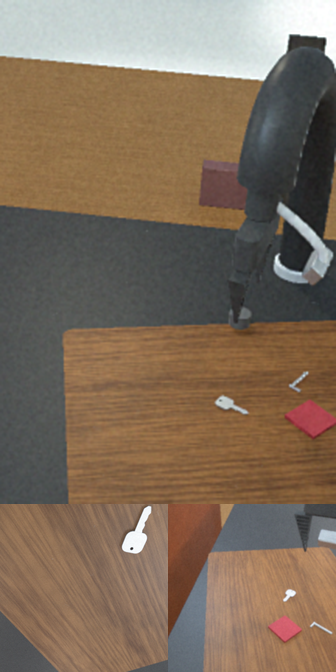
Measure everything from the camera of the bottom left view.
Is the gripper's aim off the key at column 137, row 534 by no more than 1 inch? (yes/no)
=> No
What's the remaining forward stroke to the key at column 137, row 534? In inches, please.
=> Around 5.2 inches forward.
